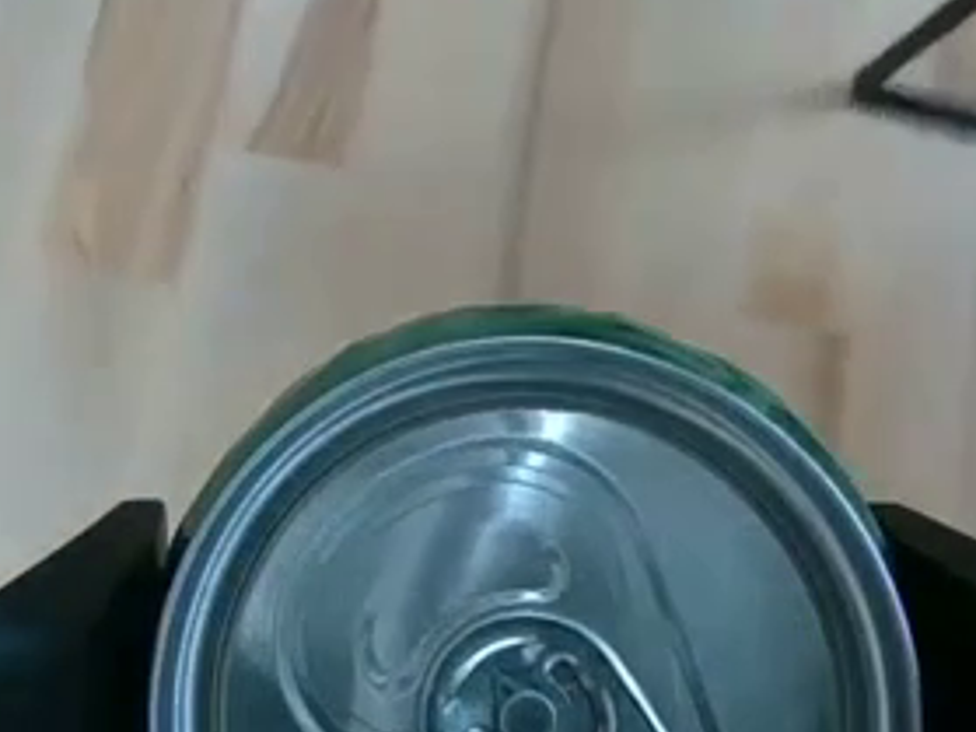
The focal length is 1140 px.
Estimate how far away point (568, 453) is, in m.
0.088
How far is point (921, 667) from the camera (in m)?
0.092
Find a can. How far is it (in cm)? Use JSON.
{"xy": [536, 709], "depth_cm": 8.6}
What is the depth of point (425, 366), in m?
0.086
